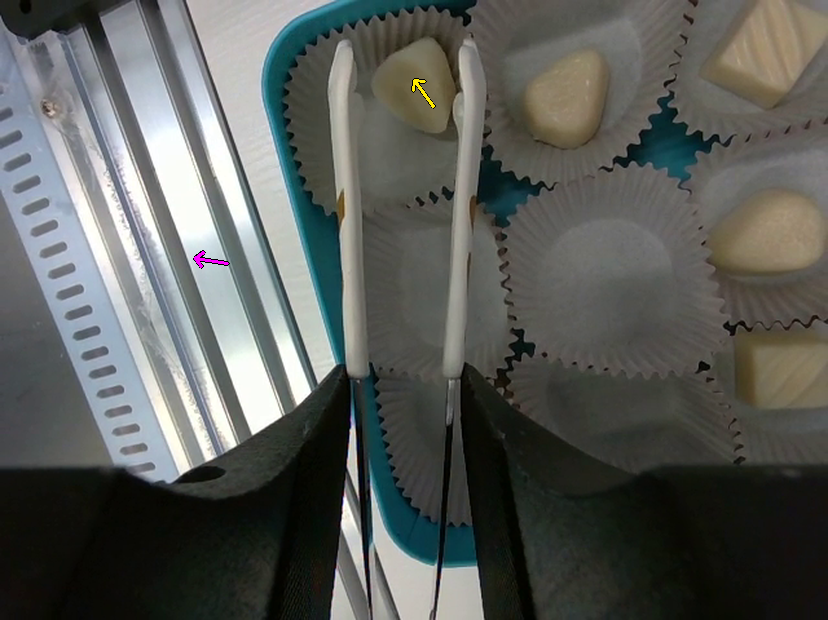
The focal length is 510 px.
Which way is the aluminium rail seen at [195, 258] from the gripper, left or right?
The lateral correction needed for the aluminium rail seen at [195, 258] is to the left.
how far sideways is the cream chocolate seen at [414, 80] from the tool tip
Centering the tool tip on the cream chocolate seen at [414, 80] calls for a sideways translation of 3 mm to the right.
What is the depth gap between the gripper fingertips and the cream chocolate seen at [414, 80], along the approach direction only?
Along the gripper's pointing direction, the cream chocolate seen at [414, 80] lies ahead of the fingertips by 88 mm.
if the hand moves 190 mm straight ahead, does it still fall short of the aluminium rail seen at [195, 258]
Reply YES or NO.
NO.
